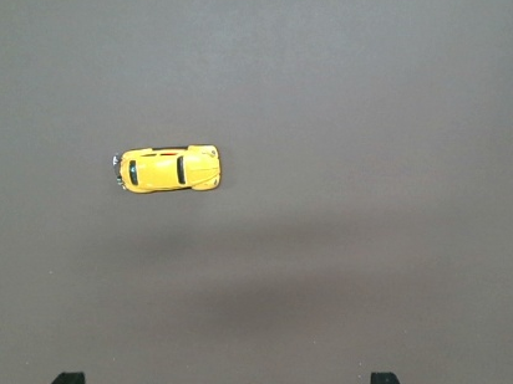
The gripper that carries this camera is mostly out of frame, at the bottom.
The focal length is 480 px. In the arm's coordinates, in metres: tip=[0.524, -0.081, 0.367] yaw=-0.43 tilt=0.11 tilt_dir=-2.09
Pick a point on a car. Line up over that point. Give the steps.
Car: at (169, 169)
Spot straight below the gripper: (254, 191)
Offset right in the image ~ -0.085 m
Offset up in the image ~ 0.030 m
Image right, in the arm's axes = (cos(yaw), sin(yaw)) = (cos(-0.43), sin(-0.43)) = (0.909, -0.417)
Image up, in the arm's axes = (-sin(yaw), cos(yaw)) = (0.417, 0.909)
Move = offset right * image right + offset up * image up = -0.085 * (0.909, -0.417) + 0.030 * (0.417, 0.909) = (-0.065, 0.063) m
Target = tip + move = (0.524, -0.081) + (-0.065, 0.063) = (0.459, -0.018) m
Distance to move = sqrt((-0.065)**2 + 0.063**2) = 0.091 m
Lined up to begin with (within 0.02 m)? 0.091 >= 0.02, so no
